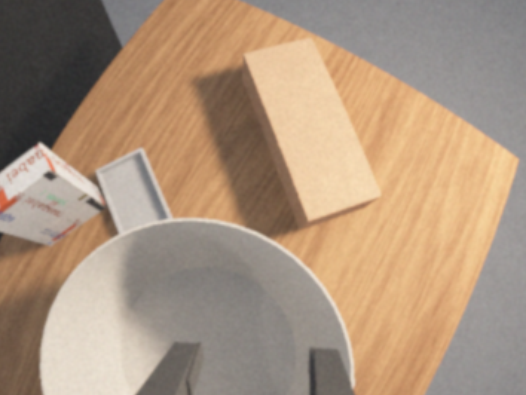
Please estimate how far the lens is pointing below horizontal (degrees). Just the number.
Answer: 76
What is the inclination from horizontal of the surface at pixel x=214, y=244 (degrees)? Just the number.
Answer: 78
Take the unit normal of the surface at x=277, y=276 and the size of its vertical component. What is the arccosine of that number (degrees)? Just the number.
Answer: 74
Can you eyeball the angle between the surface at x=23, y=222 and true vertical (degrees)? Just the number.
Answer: 0
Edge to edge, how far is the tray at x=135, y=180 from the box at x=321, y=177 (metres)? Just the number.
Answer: 0.124
